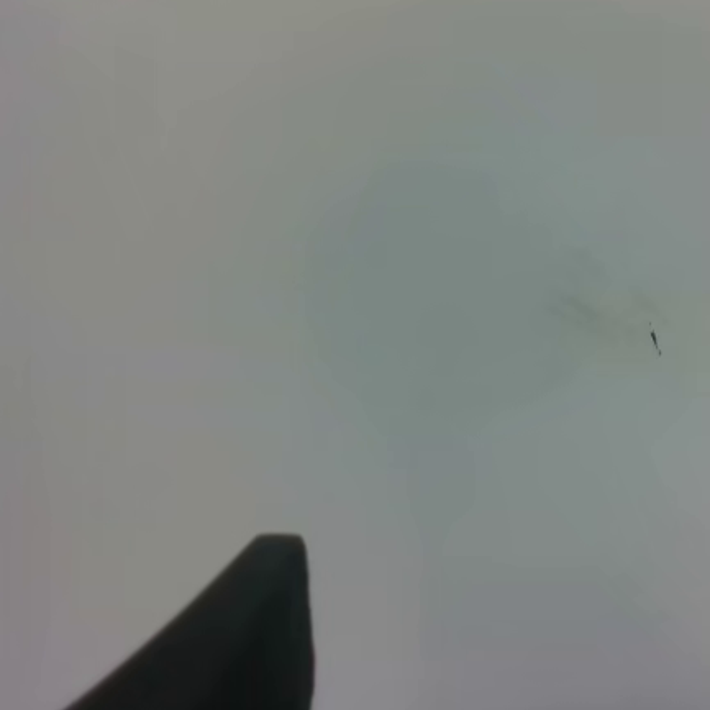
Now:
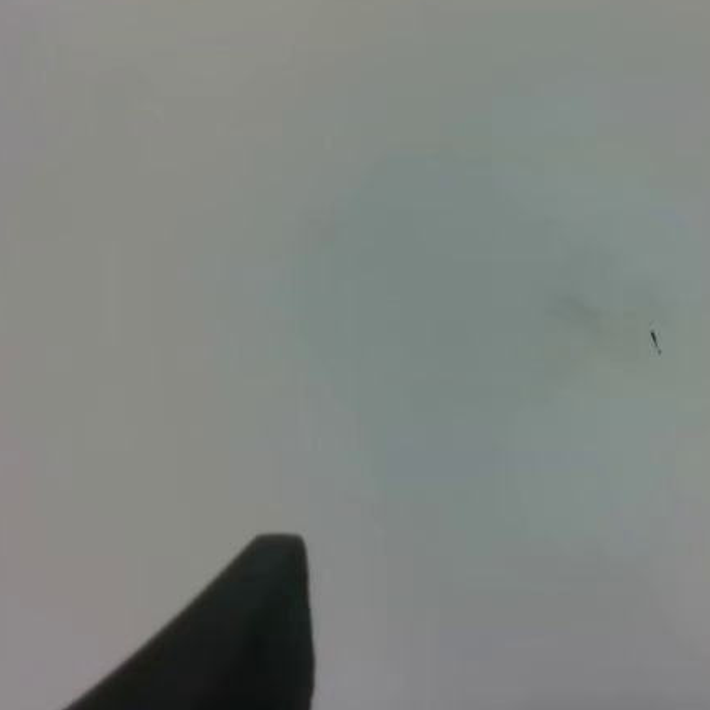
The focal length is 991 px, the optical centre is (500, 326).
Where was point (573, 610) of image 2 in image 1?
[573, 610]
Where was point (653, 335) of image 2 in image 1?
[653, 336]
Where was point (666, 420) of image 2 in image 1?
[666, 420]
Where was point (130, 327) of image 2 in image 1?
[132, 328]
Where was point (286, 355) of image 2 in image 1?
[287, 355]
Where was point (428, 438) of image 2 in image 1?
[429, 439]
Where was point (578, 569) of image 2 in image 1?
[578, 569]
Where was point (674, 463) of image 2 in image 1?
[675, 463]
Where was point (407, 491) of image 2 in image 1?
[408, 491]
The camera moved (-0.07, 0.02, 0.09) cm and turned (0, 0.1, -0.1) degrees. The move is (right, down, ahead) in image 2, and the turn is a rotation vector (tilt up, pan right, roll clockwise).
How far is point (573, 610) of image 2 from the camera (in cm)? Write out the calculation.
Same point in image 1: (573, 610)
Lens distortion: small
With the camera's turn undone = (573, 610) rotated by (0, -0.1, 0.1) degrees = (571, 610)
Disparity in x = 571 - 573 = -2 px, too small to triangulate
Depth by eye ~ 34.6 cm
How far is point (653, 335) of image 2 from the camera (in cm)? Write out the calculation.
Same point in image 1: (653, 336)
Lens distortion: small
With the camera's turn undone = (653, 336) rotated by (0, -0.1, 0.1) degrees = (651, 336)
Disparity in x = 651 - 653 = -2 px, too small to triangulate
Depth by eye ~ 39.9 cm
